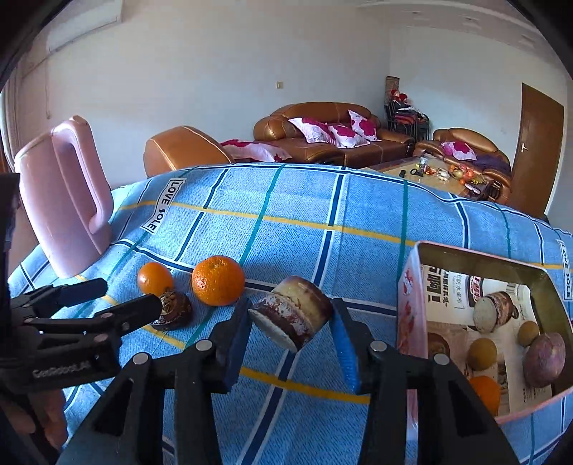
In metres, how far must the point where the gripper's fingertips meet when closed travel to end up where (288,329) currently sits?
0.037

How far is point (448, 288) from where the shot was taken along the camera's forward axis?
0.552ft

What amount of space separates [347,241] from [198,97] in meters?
2.235

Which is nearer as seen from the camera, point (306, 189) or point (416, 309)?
point (416, 309)

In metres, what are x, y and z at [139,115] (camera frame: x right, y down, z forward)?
(-1.357, -1.189, 1.380)

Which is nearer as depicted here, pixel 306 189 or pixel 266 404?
pixel 266 404

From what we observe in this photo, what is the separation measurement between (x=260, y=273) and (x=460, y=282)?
20.2 centimetres

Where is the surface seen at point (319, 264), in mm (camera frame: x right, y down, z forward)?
(29, 18, 209)

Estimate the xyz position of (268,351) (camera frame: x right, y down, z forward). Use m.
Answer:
(-0.015, 0.076, 0.146)

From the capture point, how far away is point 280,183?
25.6 centimetres

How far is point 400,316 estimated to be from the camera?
15.7 cm

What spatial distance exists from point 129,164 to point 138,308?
2.167m

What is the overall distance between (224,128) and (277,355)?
7.740ft

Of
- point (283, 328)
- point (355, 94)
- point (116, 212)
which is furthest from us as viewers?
point (355, 94)

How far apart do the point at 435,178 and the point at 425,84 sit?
295.6cm

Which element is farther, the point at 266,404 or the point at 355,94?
the point at 355,94

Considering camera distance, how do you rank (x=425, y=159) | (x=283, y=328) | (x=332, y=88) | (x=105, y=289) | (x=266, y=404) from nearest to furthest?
(x=283, y=328)
(x=266, y=404)
(x=105, y=289)
(x=425, y=159)
(x=332, y=88)

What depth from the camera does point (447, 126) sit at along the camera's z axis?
8.433 ft

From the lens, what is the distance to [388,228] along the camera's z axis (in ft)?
0.691

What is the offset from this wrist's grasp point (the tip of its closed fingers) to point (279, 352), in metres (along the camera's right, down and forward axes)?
(-0.008, 0.040, 0.017)

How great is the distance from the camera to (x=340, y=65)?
90.79 inches

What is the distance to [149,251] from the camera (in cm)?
23.4

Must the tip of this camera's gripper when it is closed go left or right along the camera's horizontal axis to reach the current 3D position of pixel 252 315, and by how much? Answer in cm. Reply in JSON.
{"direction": "left", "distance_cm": 1.9}

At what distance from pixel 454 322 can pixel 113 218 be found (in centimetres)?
51.7

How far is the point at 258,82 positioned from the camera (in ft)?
6.265

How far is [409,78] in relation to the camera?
2.637m

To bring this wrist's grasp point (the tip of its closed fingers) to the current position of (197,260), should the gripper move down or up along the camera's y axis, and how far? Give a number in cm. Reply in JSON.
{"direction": "up", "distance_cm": 2.1}
